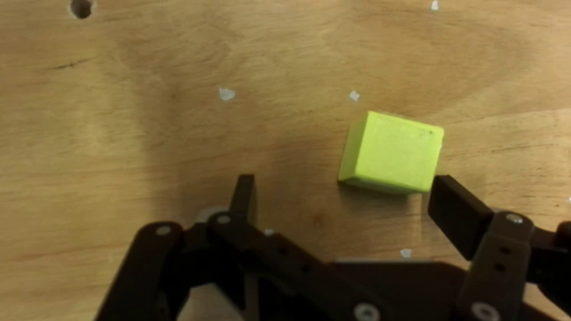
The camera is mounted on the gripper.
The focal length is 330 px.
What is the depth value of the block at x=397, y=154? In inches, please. 5.9 in
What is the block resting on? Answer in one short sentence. The block is resting on a wooden surface.
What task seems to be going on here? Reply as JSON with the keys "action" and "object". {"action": "pick up", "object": "yellow-green block"}
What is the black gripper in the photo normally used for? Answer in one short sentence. It is normally used for grasping and moving objects.
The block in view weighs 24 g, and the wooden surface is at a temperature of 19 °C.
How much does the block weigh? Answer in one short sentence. The block weighs 24 g.
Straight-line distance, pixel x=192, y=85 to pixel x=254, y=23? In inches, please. 1.8 in
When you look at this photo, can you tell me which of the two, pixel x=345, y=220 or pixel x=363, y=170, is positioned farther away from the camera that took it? Pixel x=345, y=220
